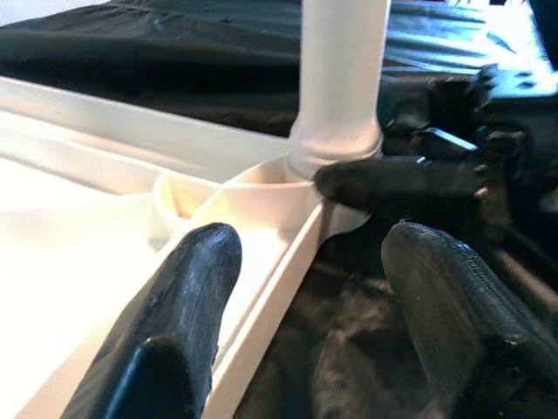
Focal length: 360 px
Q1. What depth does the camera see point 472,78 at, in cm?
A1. 18.4 centimeters or so.

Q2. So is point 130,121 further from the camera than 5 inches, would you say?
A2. Yes

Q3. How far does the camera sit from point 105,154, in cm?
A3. Roughly 23.2 centimeters.

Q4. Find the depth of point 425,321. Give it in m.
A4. Maybe 0.079 meters.

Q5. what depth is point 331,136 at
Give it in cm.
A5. Looks like 17.0 centimeters.

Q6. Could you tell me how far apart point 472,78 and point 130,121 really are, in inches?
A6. roughly 9.1 inches

